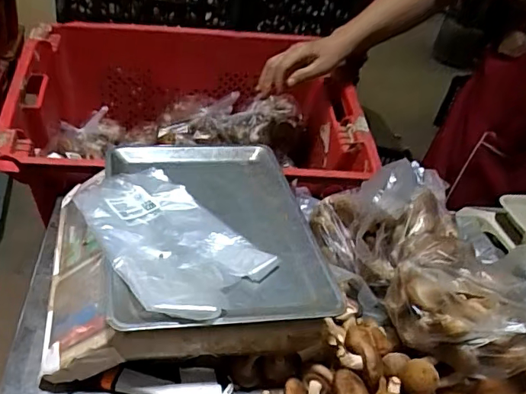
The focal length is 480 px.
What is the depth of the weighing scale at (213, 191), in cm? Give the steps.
Opposite edges: (49, 298), (343, 300)
Physical size ≈ 37.7 cm
Size in pixels = √((343 − 49)² + (300 − 298)²) = 294 px
Depth = focal length × physical size ÷ size in pixels = 480 × 37.7 ÷ 294 = 61.6 cm
